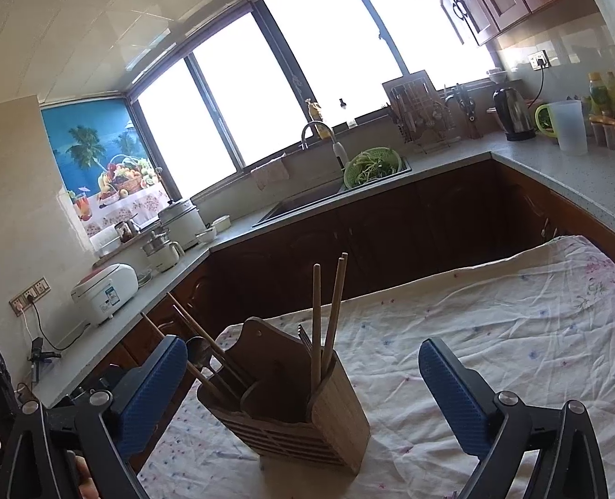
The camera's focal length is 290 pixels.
[request] The spot at <229, 267> — depth? Reply in plain English.
[reply] The distance from the camera to the spot at <229, 267> is 1.49 m.
[request] Is it the spot at <478, 139> or the spot at <383, 427> that's closer to the camera? Reply in plain English.
[reply] Weighing the spot at <478, 139> against the spot at <383, 427> for camera distance, the nearer is the spot at <383, 427>.
[request] 4 m — is the spot at <162, 176> closer than that to the camera?
[reply] yes
[request] Give the 3D distance separating the spot at <478, 139> and the spot at <229, 267>. Reply in plain English.
[reply] The real-world distance between the spot at <478, 139> and the spot at <229, 267> is approximately 1.44 m.
[request] i need the depth for the spot at <410, 238>
Reply in plain English.
[reply] In this image, the depth of the spot at <410, 238> is roughly 1.18 m.
[request] Estimate, in the real 3D scene, the distance from the spot at <88, 247> to the spot at <394, 159>. Reply in plain English.
[reply] The direct distance between the spot at <88, 247> and the spot at <394, 159> works out to 1.75 m.
